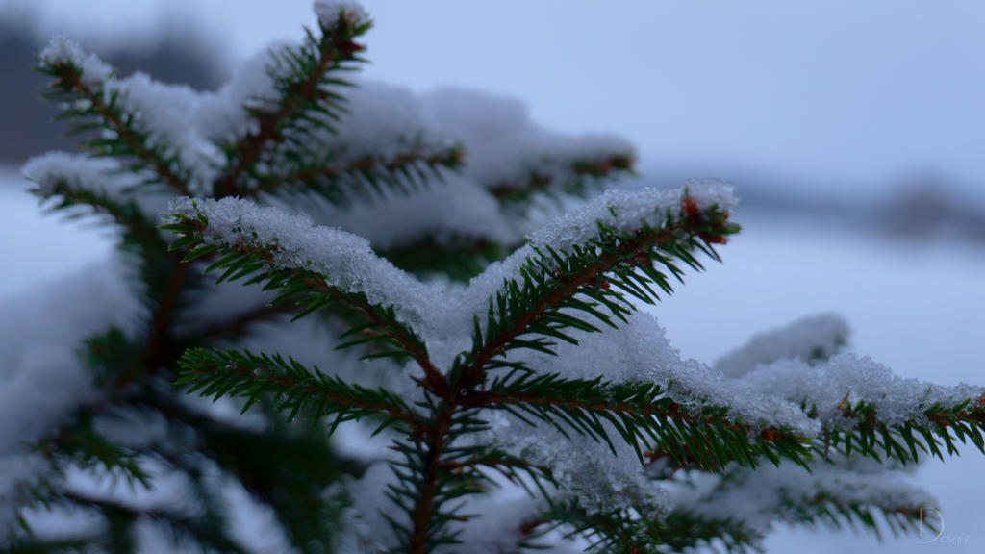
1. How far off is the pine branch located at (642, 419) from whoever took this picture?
About 0.227 m.
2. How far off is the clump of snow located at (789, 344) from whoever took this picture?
About 0.332 m.
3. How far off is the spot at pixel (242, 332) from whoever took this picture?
About 0.416 m.
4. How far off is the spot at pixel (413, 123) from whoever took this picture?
About 0.374 m.
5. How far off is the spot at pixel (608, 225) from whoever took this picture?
About 0.196 m.
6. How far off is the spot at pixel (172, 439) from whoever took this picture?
About 0.400 m.
